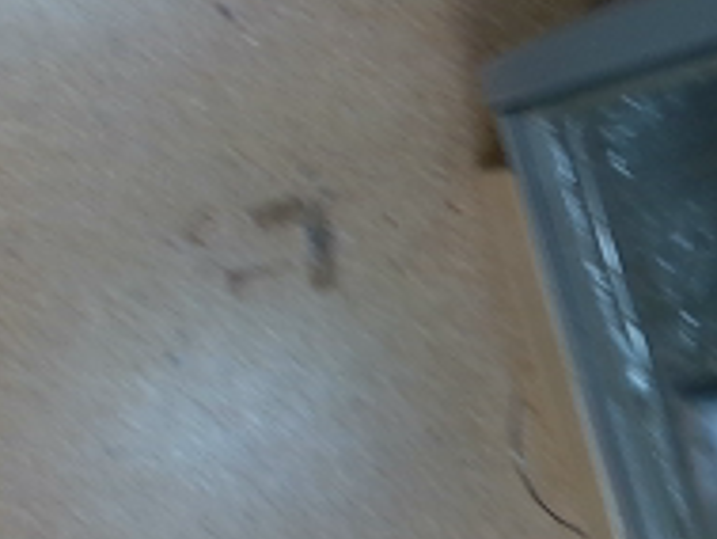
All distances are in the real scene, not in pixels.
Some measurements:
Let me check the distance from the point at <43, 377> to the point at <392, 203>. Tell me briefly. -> About 16.6 cm, straight-line.
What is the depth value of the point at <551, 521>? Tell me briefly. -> Somewhere near 52.2 cm.
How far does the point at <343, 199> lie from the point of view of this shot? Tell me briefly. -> About 49.6 cm from the camera.
